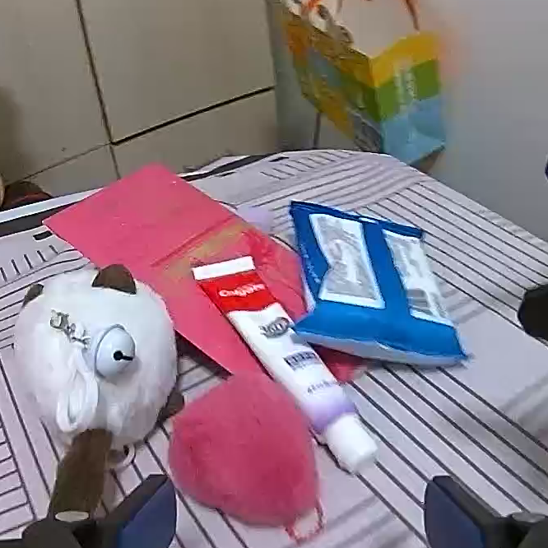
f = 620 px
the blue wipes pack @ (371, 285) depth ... 29.0 cm
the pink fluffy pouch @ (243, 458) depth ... 21.9 cm
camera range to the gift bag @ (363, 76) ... 69.4 cm
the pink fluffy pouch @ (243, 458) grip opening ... 6.2 cm
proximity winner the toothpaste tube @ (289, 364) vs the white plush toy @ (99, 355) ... the white plush toy
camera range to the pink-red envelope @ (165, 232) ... 32.7 cm
